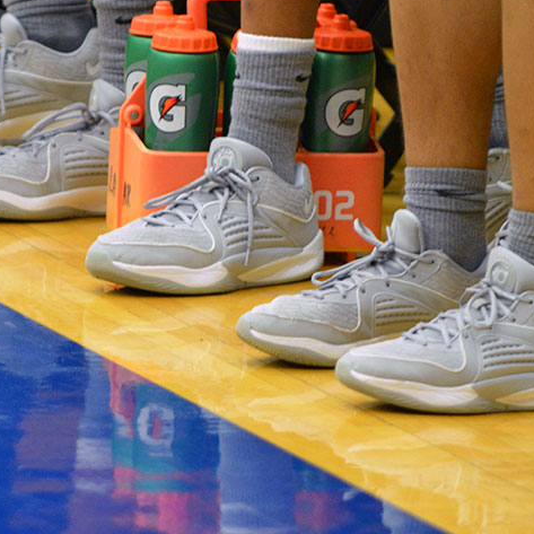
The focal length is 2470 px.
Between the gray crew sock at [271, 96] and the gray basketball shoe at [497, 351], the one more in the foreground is the gray basketball shoe.
